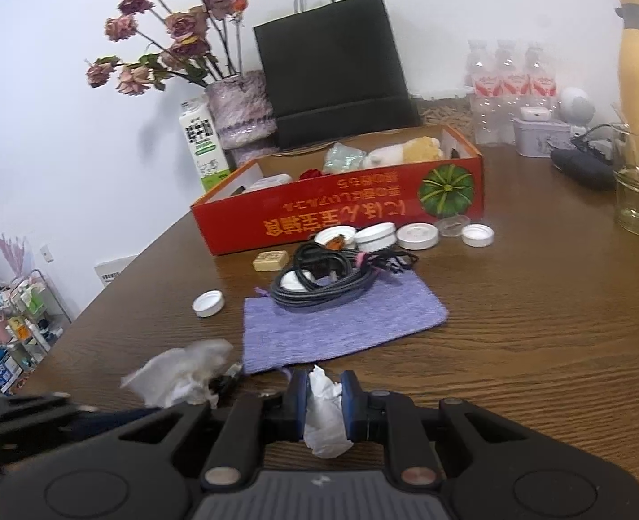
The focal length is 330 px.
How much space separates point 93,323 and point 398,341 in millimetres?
380

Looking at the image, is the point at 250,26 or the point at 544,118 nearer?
the point at 544,118

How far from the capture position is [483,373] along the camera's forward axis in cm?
17.0

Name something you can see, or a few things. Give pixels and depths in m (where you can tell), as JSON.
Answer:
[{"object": "coiled black cable", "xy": [326, 276]}, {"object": "lone cap", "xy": [208, 303], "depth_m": 0.301}, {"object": "beige block", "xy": [270, 261], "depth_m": 0.336}, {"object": "red cardboard box", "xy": [340, 213], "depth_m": 0.351}, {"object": "crumpled white tissue", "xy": [324, 420], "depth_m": 0.120}, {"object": "purple cloth", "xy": [340, 321], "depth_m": 0.238}]

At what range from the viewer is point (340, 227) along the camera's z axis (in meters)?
0.35

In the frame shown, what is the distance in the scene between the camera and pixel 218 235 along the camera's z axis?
15.56 inches

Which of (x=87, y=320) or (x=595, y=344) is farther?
(x=87, y=320)

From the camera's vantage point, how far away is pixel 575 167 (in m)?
0.36

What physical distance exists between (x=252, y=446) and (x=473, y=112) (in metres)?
0.63

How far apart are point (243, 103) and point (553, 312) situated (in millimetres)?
613

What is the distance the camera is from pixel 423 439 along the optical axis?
67 mm

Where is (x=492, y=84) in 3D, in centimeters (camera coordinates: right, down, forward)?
(32.0, -34.2, 50.6)

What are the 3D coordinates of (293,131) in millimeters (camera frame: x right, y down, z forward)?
(-49, -249, 609)

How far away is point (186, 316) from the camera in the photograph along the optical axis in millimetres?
309

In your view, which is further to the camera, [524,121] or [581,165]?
[524,121]

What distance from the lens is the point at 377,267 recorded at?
26.2 centimetres

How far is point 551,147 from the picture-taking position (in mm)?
464

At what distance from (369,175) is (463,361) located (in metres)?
0.20
